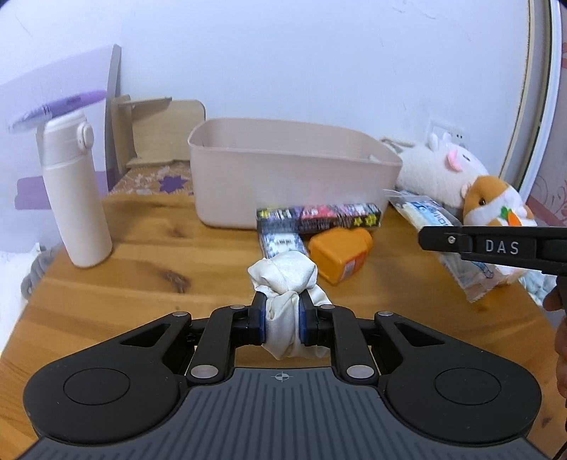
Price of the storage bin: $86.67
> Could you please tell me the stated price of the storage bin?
It is $86.67.
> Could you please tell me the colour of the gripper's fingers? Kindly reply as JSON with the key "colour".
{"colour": "black"}
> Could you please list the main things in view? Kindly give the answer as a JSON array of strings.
["wooden table", "white bin", "white bottle", "crumpled white fabric-like item", "orange object", "soft toys", "clear plastic packet", "open cardboard box", "black gripper"]
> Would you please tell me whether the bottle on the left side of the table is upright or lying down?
The bottle is standing upright.
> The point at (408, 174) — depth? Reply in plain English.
Looks like 16.4 inches.
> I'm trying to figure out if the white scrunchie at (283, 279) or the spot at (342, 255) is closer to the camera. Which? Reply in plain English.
The white scrunchie is nearer.
